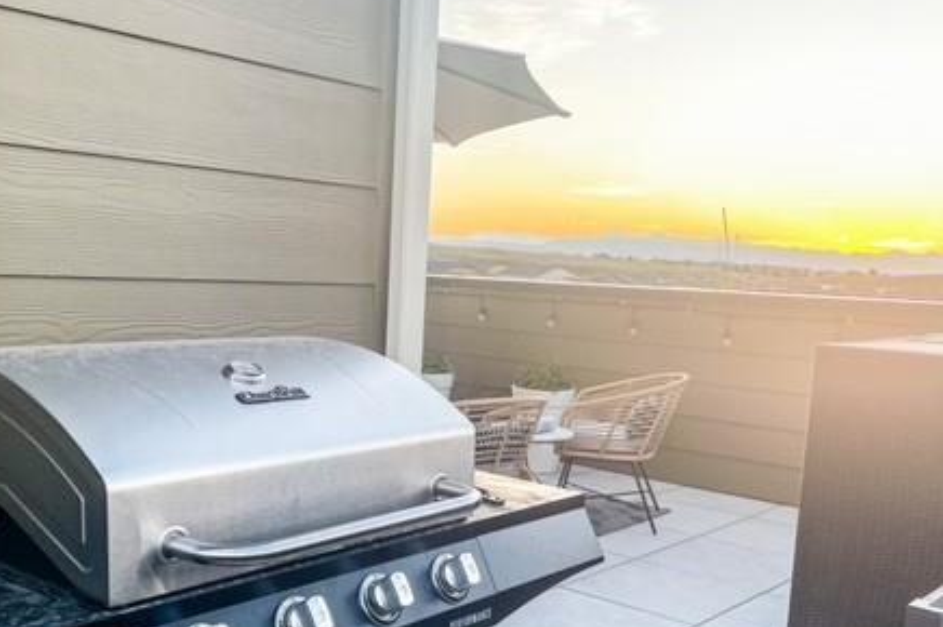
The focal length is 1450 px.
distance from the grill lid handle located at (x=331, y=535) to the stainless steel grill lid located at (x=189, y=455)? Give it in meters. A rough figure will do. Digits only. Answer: 0.2
